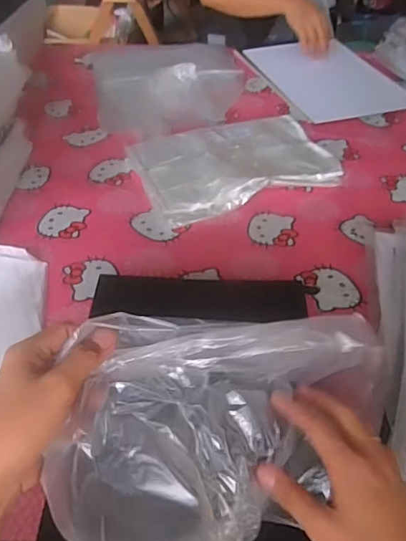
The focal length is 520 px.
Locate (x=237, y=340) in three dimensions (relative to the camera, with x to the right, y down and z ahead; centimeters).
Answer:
(2.5, 5.2, 38.4)

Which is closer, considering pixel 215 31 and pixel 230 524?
pixel 230 524

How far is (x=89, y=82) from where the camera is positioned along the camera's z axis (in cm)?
121.7

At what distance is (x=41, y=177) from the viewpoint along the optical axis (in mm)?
915

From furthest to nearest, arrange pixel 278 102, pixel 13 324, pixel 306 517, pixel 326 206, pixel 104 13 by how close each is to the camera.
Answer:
pixel 104 13
pixel 278 102
pixel 326 206
pixel 13 324
pixel 306 517

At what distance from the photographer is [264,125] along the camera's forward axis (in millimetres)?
1010

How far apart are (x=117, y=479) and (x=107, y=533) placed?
35 mm

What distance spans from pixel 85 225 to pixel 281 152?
36.8 cm

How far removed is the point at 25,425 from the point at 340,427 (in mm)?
225

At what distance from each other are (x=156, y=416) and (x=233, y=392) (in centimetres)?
6.9

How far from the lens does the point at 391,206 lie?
849 mm

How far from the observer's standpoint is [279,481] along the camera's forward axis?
0.372 m

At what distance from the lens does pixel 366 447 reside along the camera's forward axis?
368 millimetres

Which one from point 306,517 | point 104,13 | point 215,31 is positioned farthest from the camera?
point 104,13

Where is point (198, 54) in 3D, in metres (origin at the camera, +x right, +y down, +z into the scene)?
(-0.011, -0.543, 1.333)

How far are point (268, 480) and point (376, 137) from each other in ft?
2.721

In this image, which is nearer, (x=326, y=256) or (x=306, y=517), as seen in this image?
(x=306, y=517)

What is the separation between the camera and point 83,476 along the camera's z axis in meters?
0.326

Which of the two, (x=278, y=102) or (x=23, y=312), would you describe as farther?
(x=278, y=102)

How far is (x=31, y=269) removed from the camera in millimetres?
721

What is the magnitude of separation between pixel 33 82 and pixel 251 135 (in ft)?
1.797

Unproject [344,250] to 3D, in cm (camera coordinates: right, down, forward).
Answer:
(20.7, -2.9, 77.2)

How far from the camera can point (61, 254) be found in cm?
75.4
